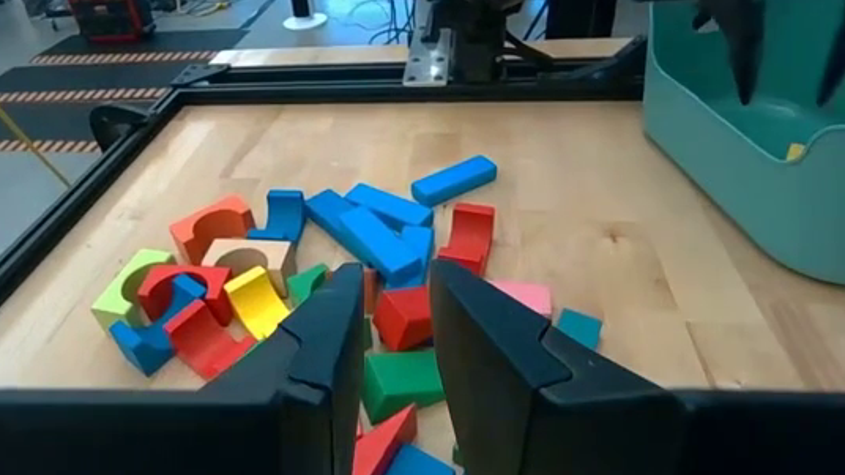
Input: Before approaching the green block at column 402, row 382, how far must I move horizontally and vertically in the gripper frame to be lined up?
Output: You'd move 19 millimetres right and 137 millimetres down.
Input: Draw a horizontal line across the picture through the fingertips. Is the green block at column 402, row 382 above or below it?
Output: In the picture, the green block at column 402, row 382 is below the fingertips.
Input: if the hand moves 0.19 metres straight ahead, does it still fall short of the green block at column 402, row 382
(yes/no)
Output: No.
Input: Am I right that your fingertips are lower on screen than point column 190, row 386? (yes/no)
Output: No.
